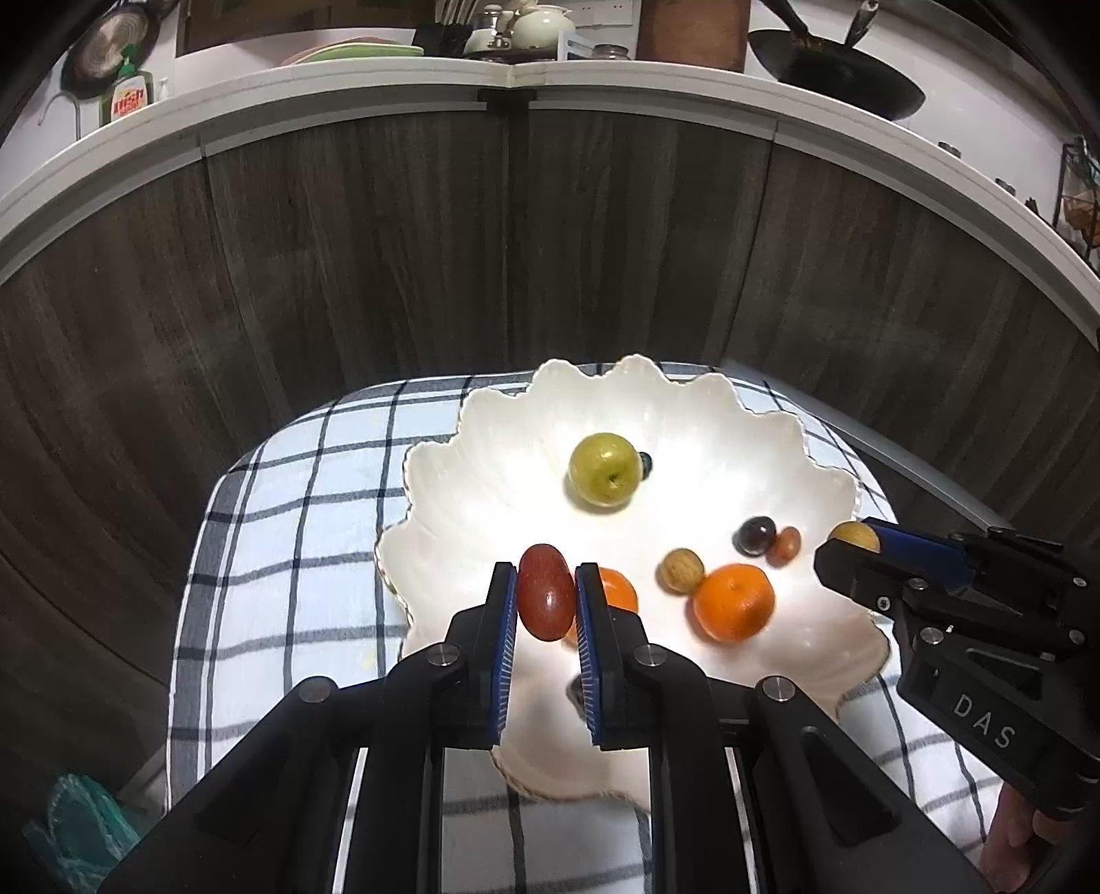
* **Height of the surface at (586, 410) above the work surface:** 0.046 metres
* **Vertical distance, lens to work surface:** 0.231 metres
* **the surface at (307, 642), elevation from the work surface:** 0.000 metres
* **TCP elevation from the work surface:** 0.113 metres
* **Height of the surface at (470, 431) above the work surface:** 0.055 metres
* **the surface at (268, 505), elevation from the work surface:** 0.000 metres
